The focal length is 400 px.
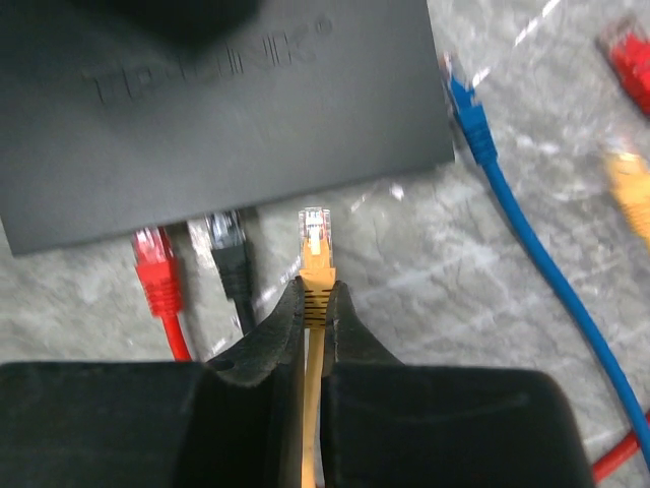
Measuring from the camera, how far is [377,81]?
135mm

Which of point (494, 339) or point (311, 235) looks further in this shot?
point (494, 339)

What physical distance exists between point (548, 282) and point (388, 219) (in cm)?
7.5

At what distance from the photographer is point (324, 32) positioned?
0.437ft

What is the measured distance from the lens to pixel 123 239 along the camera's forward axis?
0.534ft

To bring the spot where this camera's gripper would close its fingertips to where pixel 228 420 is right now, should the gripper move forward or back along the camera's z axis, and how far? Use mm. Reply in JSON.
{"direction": "back", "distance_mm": 107}

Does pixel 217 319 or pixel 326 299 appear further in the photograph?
pixel 217 319

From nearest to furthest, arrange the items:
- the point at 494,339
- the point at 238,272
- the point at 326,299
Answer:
the point at 326,299 < the point at 238,272 < the point at 494,339

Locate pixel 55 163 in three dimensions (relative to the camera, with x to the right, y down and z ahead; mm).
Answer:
(-95, -27, 135)

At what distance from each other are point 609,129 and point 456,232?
0.252 feet

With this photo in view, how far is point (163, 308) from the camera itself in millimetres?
152

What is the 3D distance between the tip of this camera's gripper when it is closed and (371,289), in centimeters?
2.9

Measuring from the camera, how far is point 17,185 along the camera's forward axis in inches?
5.33

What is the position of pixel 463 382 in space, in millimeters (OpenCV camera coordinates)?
(11, 12, 33)

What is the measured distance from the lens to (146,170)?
136 millimetres

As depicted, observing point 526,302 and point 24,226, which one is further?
point 526,302

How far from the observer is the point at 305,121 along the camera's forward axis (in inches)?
5.36

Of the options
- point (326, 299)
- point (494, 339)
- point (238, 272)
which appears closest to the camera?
point (326, 299)

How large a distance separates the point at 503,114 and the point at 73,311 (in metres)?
0.196

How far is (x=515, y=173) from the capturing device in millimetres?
165

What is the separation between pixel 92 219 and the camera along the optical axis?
13.7cm

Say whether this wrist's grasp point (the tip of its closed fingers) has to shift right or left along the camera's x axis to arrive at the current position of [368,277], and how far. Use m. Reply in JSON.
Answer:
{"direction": "right", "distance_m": 0.020}

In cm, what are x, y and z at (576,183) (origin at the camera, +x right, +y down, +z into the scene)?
(10.3, -2.5, 16.7)

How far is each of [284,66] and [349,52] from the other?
0.022 m

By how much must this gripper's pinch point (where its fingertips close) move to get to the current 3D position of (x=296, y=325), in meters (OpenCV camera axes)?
(-0.004, 0.002, -0.050)

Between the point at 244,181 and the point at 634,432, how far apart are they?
7.91 inches

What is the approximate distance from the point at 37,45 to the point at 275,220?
0.325ft
